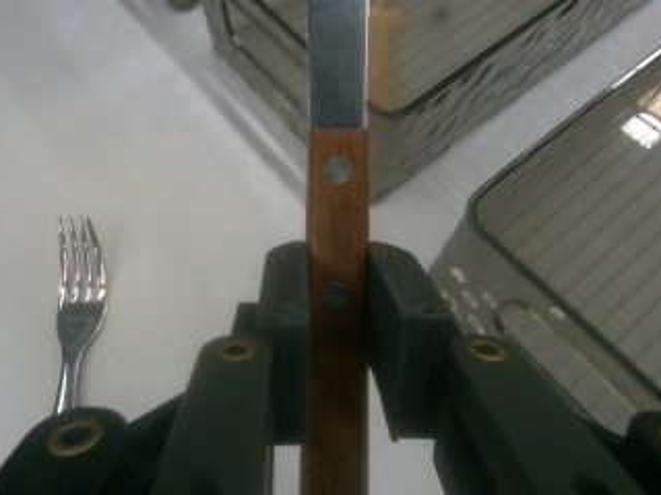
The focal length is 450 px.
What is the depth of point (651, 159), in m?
0.244
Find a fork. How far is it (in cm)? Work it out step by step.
Location: (83, 298)
Edge pixels: (58, 315), (104, 316)
Span in the image = sqrt((104 - 58)**2 + (316 - 315)**2) = 46 px
True span ~ 2.2 cm
Distance = focal length * true span / span in the image = 450 * 2.2 / 46 = 21.5 cm
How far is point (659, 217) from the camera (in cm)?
23.1
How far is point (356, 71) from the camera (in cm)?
8.7
